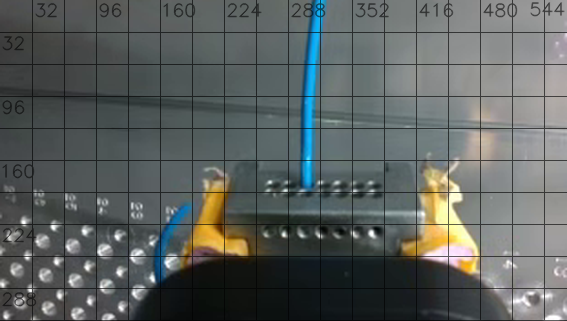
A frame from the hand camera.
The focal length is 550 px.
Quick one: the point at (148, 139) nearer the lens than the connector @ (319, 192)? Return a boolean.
False
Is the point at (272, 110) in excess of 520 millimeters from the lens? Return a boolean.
False
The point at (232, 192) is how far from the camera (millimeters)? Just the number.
125
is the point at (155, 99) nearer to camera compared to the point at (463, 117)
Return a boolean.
False
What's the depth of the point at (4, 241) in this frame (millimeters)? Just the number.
343
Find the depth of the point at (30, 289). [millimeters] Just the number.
344
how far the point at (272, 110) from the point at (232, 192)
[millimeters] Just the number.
143
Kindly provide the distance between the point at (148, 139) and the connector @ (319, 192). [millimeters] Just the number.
188
